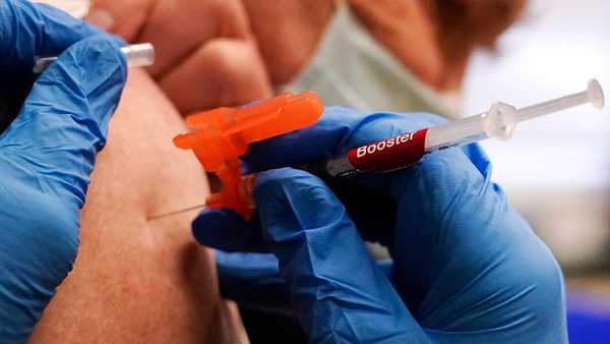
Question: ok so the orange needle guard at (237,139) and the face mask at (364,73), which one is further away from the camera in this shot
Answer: face mask

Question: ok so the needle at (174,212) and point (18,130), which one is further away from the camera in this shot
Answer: needle at (174,212)

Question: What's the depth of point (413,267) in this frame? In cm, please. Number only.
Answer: 32.2

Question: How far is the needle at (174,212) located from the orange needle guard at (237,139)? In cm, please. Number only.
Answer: 4.3

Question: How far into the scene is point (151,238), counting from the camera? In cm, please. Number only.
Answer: 32.9

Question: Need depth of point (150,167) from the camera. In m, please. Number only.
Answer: 0.342

